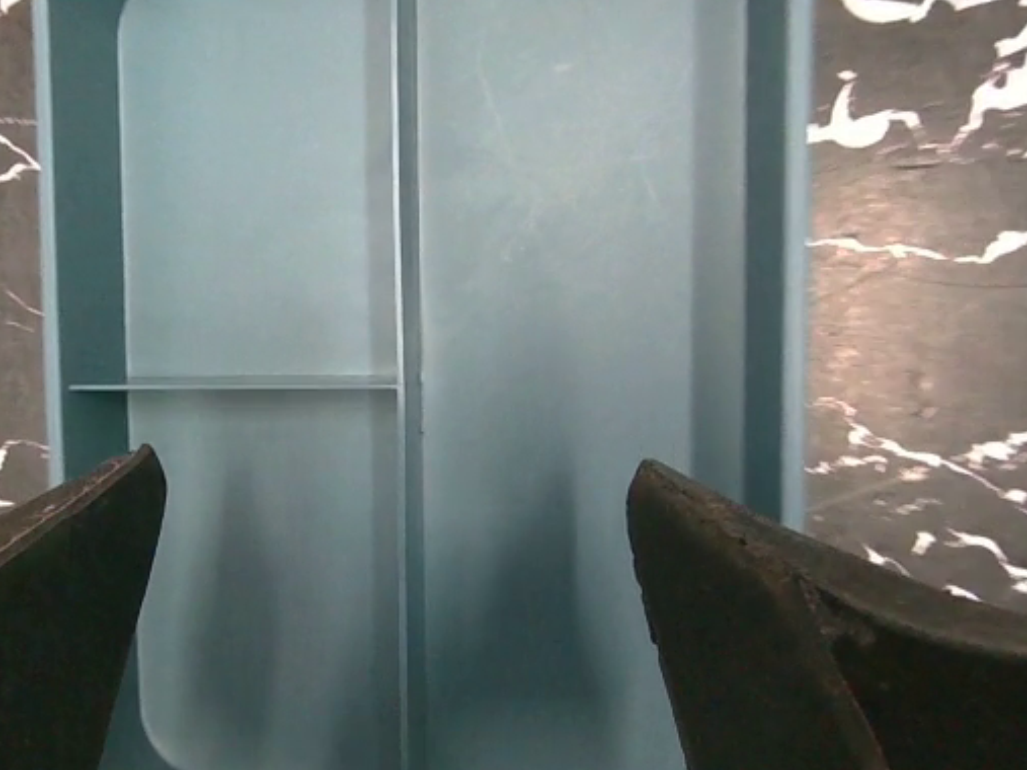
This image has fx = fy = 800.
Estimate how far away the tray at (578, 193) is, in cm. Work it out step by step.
Actual span ≈ 15.5 cm
Edge pixels: (49, 374), (801, 374)
Span in the image = 801 - 49 = 752 px
Depth = focal length × actual span / span in the image = 800 × 15.5 / 752 = 16.5 cm
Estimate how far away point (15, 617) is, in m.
0.10
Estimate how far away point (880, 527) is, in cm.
17.3
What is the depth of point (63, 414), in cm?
17.5
